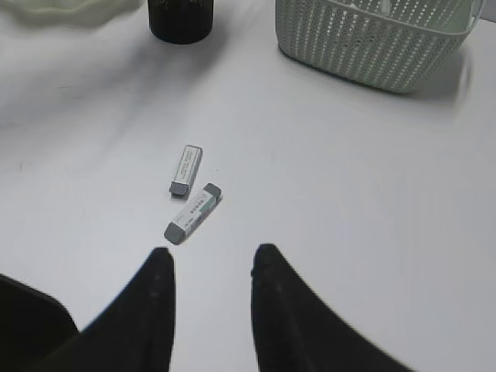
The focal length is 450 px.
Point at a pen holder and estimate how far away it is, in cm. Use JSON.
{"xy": [180, 8], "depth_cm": 48.2}
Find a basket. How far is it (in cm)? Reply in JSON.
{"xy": [380, 36], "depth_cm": 43.0}
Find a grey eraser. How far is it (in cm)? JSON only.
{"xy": [175, 233], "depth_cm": 36.1}
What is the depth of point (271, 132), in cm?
44.0
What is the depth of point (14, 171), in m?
0.393
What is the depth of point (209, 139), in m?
0.429
